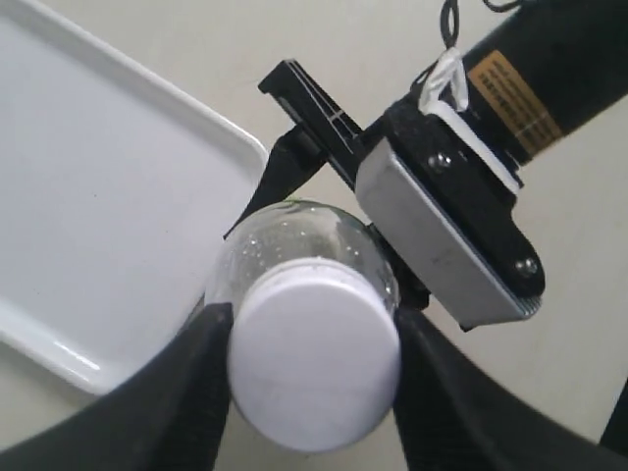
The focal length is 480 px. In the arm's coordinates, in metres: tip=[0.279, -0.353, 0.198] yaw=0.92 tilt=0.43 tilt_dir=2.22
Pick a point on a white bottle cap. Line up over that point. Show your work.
White bottle cap: pixel (315, 363)
Going straight down, the gripper lands at: (276, 275)
Error right in the image ≈ -0.004 m
Error up in the image ≈ 0.000 m
Image right, in the arm's axes = (cos(yaw), sin(yaw)) = (cos(0.92), sin(0.92)) = (0.606, 0.796)
Image up, in the arm's axes = (-sin(yaw), cos(yaw)) = (-0.796, 0.606)
Move = error right × image right + error up × image up = -0.004 × (0.606, 0.796) + 0.000 × (-0.796, 0.606) = (-0.002, -0.003) m
Target = tip + move = (0.279, -0.353) + (-0.002, -0.003) = (0.277, -0.356) m
Length of the move = √((-0.002)² + (-0.003)²) = 0.004 m
Lined up before the move (within 0.02 m)? 0.004 < 0.02, so yes
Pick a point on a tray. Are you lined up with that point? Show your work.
Tray: pixel (98, 197)
Going straight down, the gripper lands at: (276, 275)
Error right in the image ≈ -0.119 m
Error up in the image ≈ 0.053 m
Image right, in the arm's axes = (cos(yaw), sin(yaw)) = (cos(0.92), sin(0.92)) = (0.606, 0.796)
Image up, in the arm's axes = (-sin(yaw), cos(yaw)) = (-0.796, 0.606)
Move = error right × image right + error up × image up = -0.119 × (0.606, 0.796) + 0.053 × (-0.796, 0.606) = (-0.114, -0.063) m
Target = tip + move = (0.279, -0.353) + (-0.114, -0.063) = (0.165, -0.416) m
Length of the move = √((-0.114)² + (-0.063)²) = 0.130 m
Lined up (within 0.02 m)? 0.130 ≥ 0.02, so no
